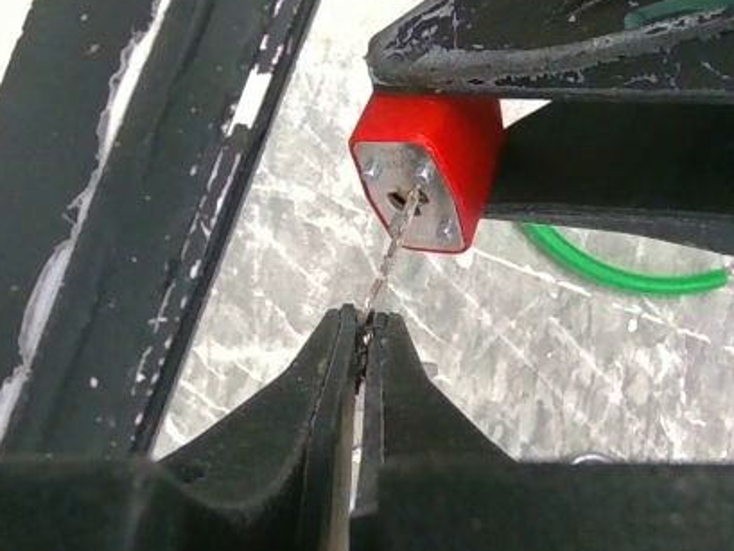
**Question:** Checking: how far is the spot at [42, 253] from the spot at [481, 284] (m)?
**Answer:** 0.237 m.

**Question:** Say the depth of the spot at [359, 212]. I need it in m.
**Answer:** 0.429 m.

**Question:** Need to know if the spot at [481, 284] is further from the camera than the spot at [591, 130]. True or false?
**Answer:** True.

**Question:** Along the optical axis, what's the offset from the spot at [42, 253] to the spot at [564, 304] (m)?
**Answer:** 0.091 m.

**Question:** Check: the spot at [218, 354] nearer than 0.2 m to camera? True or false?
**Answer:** False.

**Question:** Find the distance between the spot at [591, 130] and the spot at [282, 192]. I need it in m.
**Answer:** 0.280 m.

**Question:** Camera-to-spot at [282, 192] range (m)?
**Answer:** 0.416 m.

